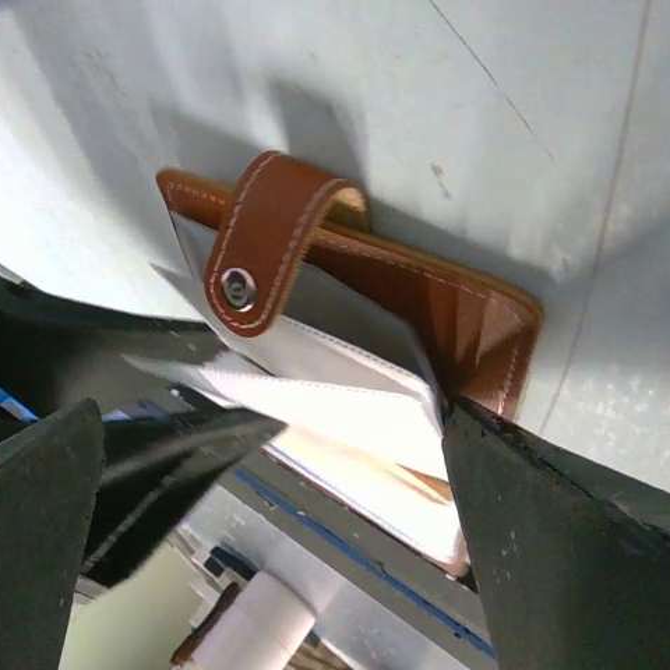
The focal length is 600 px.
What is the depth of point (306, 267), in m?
0.147
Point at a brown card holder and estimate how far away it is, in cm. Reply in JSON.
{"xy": [288, 219], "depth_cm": 12.4}
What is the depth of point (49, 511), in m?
0.111
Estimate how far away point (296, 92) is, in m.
0.121
